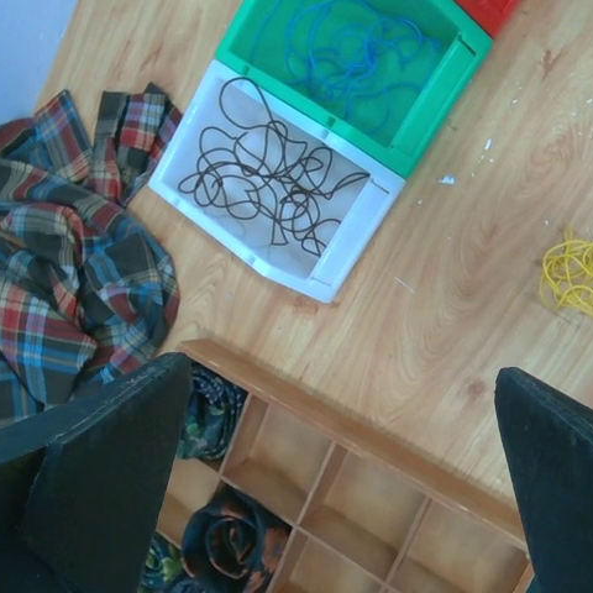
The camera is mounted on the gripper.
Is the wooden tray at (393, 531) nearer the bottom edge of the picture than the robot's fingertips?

Yes

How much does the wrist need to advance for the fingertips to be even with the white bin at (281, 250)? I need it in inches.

Roughly 9.4 inches

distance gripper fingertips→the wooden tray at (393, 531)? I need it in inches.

Roughly 14.2 inches

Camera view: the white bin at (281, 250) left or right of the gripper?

Left

